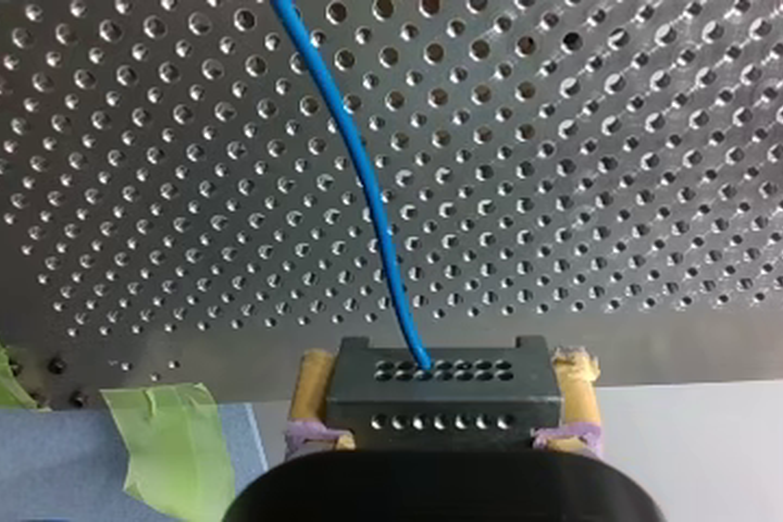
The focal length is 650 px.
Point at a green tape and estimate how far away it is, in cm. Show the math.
Position in the image: (168, 418)
Opposite edges: (129, 462), (225, 440)
Size in pixels = sqrt((225 - 129)^2 + (462 - 440)^2) = 98 px
True size ≈ 7.1 cm
Depth = focal length * true size / size in pixels = 650 * 7.1 / 98 = 47.1 cm
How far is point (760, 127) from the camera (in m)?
0.308
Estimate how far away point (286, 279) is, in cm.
36.5
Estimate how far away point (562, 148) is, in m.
0.314
